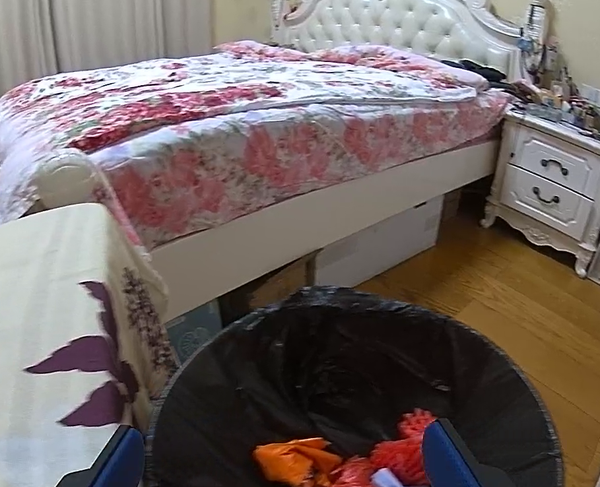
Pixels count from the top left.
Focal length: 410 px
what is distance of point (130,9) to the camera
About 244.1 cm.
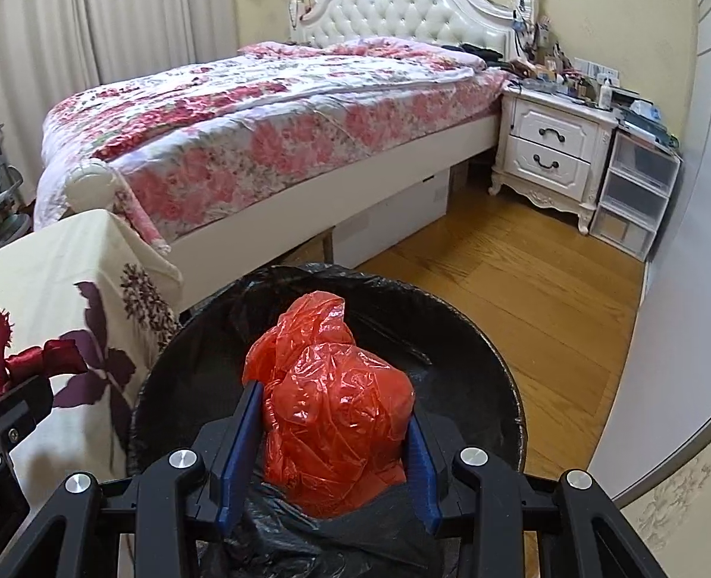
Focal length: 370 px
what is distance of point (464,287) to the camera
About 118.1 cm.
